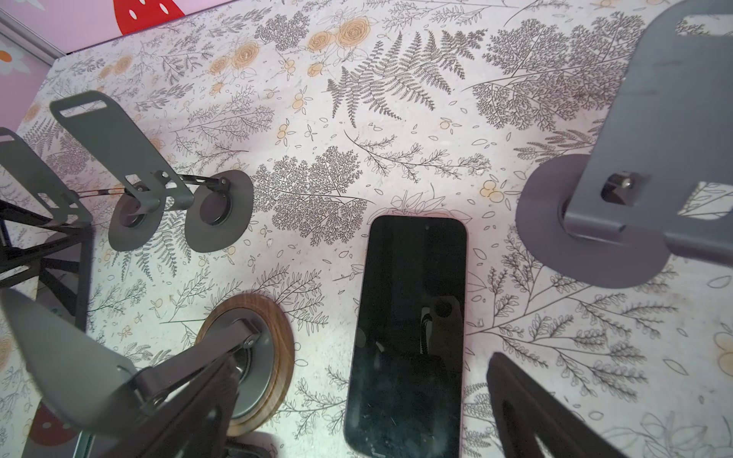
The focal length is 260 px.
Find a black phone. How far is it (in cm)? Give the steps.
Location: (403, 404)
Endpoints: (356, 335), (462, 339)
Size in pixels = sqrt((462 - 356)**2 + (339 - 335)**2) = 106 px
True size ~ 7.1 cm
Distance = focal length * true size / size in pixels = 260 * 7.1 / 106 = 17.4 cm
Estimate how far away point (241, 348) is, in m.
0.19
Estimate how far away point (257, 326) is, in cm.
20.0
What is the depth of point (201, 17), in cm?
39.5
